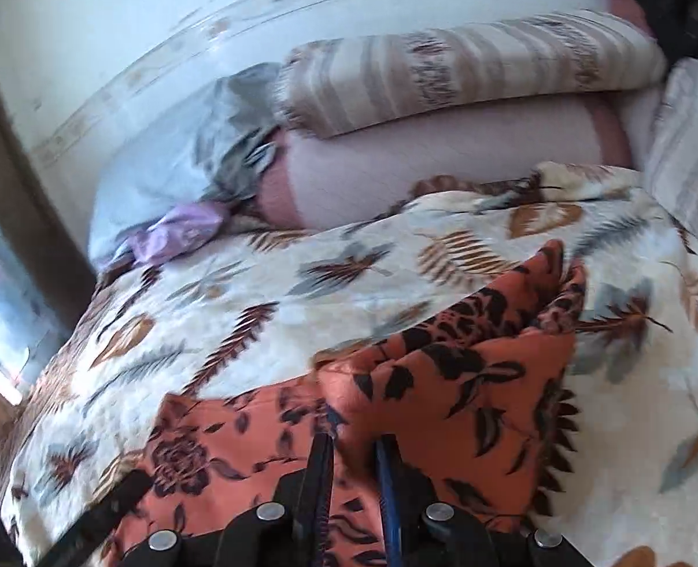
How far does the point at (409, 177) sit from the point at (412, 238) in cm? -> Around 15.2cm.
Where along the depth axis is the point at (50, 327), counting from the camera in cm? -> Around 88.6cm.
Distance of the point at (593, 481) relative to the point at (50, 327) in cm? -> Around 139.1cm.
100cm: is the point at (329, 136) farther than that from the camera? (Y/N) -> N.
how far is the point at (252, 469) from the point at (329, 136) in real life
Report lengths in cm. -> Around 57.6cm.
